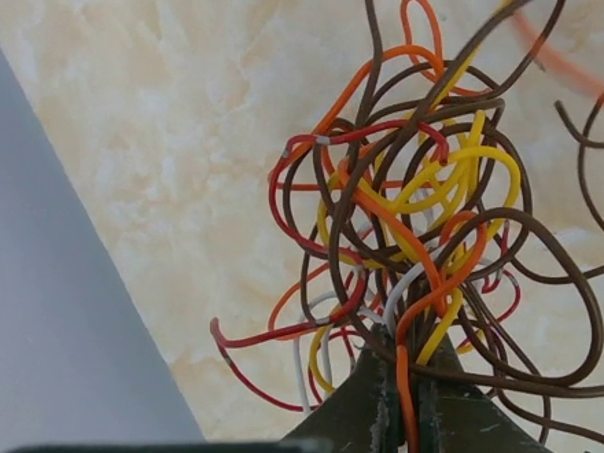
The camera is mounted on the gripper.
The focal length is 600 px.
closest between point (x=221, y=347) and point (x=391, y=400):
Point (x=391, y=400).
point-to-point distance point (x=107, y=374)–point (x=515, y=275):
217 millimeters.
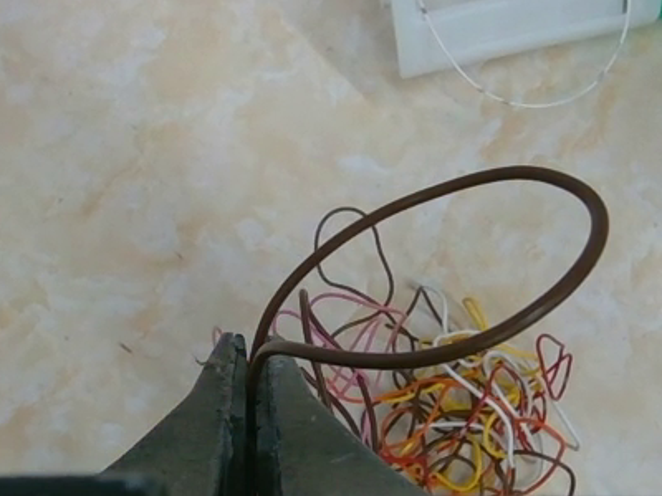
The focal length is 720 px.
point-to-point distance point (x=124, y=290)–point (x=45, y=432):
86 millimeters.
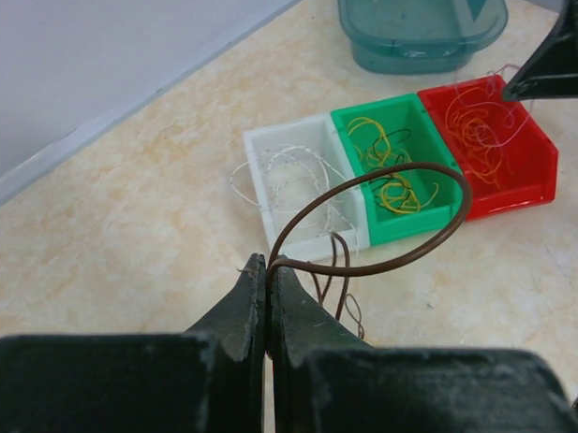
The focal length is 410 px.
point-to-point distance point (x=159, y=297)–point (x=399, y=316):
297 millimeters.
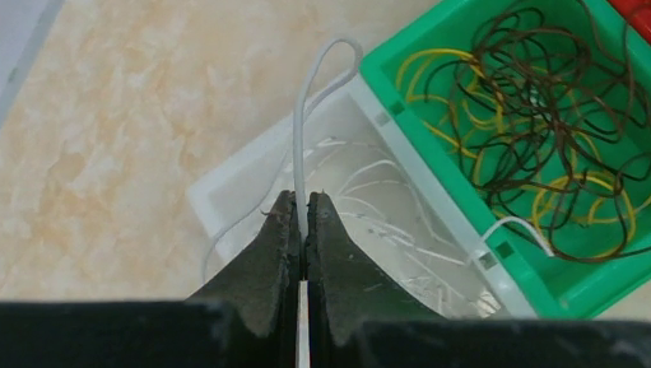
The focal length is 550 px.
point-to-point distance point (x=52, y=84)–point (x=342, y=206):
267 millimeters.
